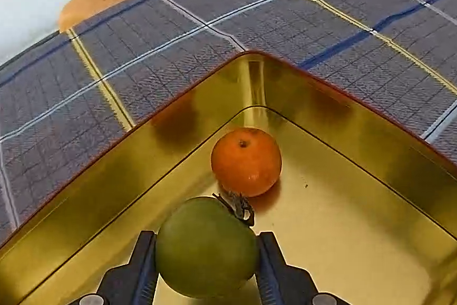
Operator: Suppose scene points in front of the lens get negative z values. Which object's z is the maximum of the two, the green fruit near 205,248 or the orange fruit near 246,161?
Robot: The green fruit.
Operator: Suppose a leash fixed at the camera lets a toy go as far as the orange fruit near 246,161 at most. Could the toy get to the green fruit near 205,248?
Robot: Yes.
